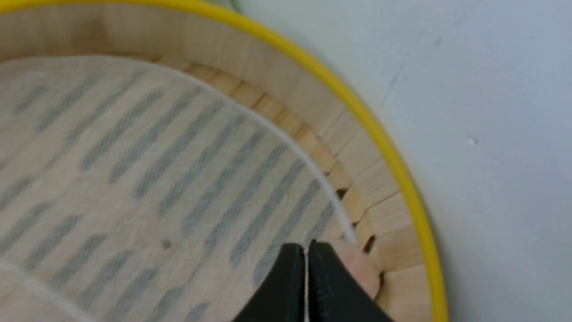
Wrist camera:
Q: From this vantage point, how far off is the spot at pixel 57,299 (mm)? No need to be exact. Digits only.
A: 153
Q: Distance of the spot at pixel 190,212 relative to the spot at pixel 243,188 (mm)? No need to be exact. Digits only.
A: 27
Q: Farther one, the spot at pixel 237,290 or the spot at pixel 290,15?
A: spot at pixel 290,15
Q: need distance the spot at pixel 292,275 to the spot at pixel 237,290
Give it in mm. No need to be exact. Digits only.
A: 88
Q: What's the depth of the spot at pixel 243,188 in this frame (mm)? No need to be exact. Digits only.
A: 192
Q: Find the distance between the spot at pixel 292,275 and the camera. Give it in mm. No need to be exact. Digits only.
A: 94
